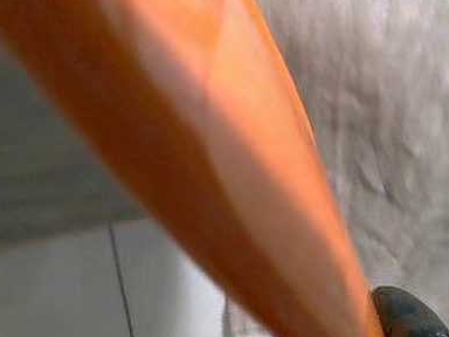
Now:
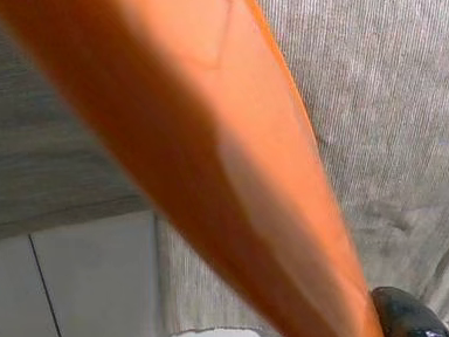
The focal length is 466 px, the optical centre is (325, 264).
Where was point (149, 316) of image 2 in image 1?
[216, 315]
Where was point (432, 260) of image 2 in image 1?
out of view
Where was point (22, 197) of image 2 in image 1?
[109, 196]
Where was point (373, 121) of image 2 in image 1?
out of view
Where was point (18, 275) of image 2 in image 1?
[97, 269]
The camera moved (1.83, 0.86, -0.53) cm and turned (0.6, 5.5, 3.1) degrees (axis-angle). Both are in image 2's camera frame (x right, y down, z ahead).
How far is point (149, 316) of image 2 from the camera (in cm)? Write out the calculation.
Same point in image 1: (216, 315)
Lens distortion: small
With the camera's turn undone = (216, 315) rotated by (-0.6, -5.5, -3.1) degrees = (171, 329)
Disparity in x = 171 - 149 = 22 px
Pixels from centre = 171 - 325 = -154 px
Depth = (focal length · move right - pixels from centre · move ahead) / disparity = (466 · 1.83 - (-154) · (-0.53)) / 22 = (852.78 - 81.62) / 22 = 771.16 / 22 = 35.1 cm
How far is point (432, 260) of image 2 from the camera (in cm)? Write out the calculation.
Same point in image 1: out of view, so can't triangulate
Depth by eye ≈ 32.6 cm
